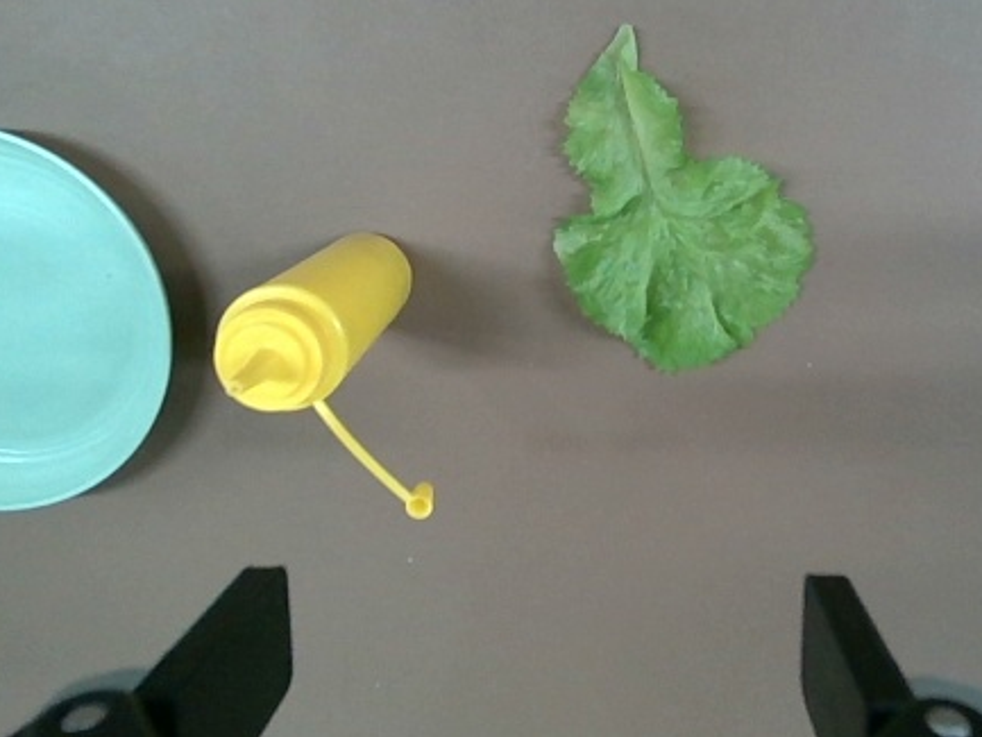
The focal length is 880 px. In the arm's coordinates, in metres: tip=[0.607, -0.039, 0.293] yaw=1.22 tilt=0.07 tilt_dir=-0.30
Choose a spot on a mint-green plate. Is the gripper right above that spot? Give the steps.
Mint-green plate: at (23, 302)
Going straight down, the gripper lands at: (581, 292)
Offset right in the image ≈ -0.287 m
Offset up in the image ≈ -0.004 m
Image right, in the arm's axes = (cos(yaw), sin(yaw)) = (cos(1.22), sin(1.22)) = (0.344, 0.939)
Image up, in the arm's axes = (-sin(yaw), cos(yaw)) = (-0.939, 0.344)
Move = offset right · image right + offset up · image up = -0.287 · (0.344, 0.939) + (-0.004) · (-0.939, 0.344) = (-0.095, -0.271) m
Goal = tip + move = (0.607, -0.039) + (-0.095, -0.271) = (0.512, -0.310) m
Distance to move = √((-0.095)² + (-0.271)²) = 0.287 m
Lined up (within 0.02 m)? 0.287 ≥ 0.02, so no
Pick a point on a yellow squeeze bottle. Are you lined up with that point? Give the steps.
Yellow squeeze bottle: at (295, 332)
Going straight down, the gripper lands at: (581, 292)
Offset right in the image ≈ -0.098 m
Offset up in the image ≈ 0.013 m (measured parallel to the ground, though from here the point appears below the landing spot)
Image right, in the arm's axes = (cos(yaw), sin(yaw)) = (cos(1.22), sin(1.22)) = (0.344, 0.939)
Image up, in the arm's axes = (-sin(yaw), cos(yaw)) = (-0.939, 0.344)
Move = offset right · image right + offset up · image up = -0.098 · (0.344, 0.939) + 0.013 · (-0.939, 0.344) = (-0.046, -0.088) m
Goal = tip + move = (0.607, -0.039) + (-0.046, -0.088) = (0.561, -0.127) m
Distance to move = √((-0.046)² + (-0.088)²) = 0.099 m
Lined up (within 0.02 m)? 0.099 ≥ 0.02, so no
